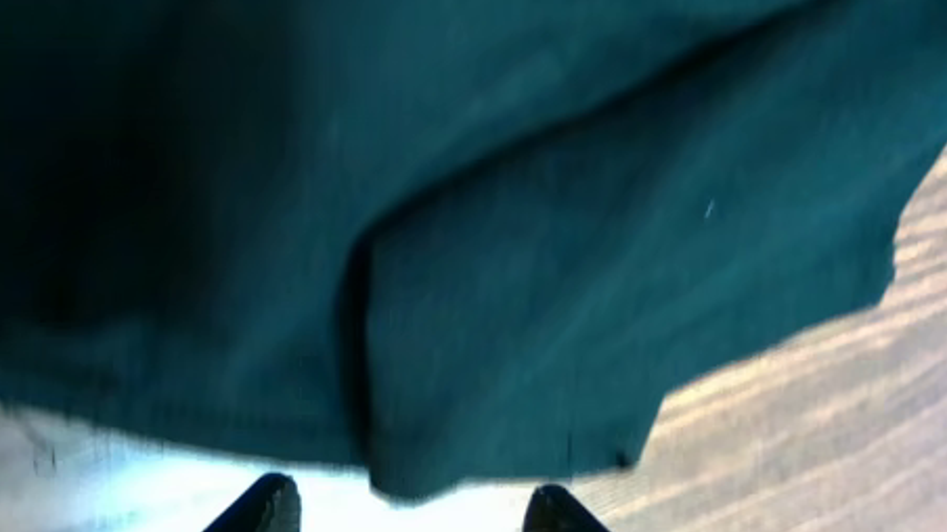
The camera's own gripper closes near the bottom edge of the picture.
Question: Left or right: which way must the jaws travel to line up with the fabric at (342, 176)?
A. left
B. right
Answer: A. left

